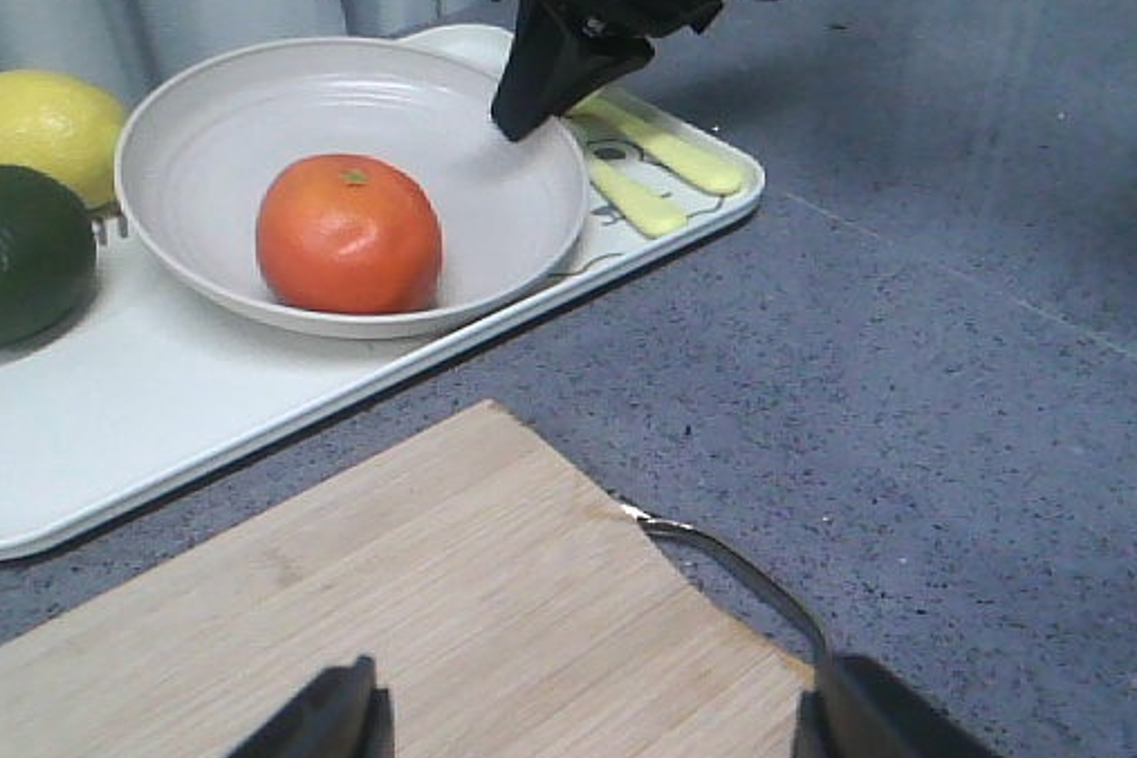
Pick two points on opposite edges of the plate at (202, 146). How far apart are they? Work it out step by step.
Actual size ≈ 19.6 cm
Edge pixels: (117, 188), (586, 188)
Apparent size = 586 − 117 = 469 px
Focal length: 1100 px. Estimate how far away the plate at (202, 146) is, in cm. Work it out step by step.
Depth = focal length × actual size / apparent size = 1100 × 19.6 / 469 = 46.0 cm
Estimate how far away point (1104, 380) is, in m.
0.42
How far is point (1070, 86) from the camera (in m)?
0.59
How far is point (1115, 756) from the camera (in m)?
0.30
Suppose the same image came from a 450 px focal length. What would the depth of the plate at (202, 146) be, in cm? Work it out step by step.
Depth = focal length × actual size / apparent size = 450 × 19.6 / 469 = 18.8 cm
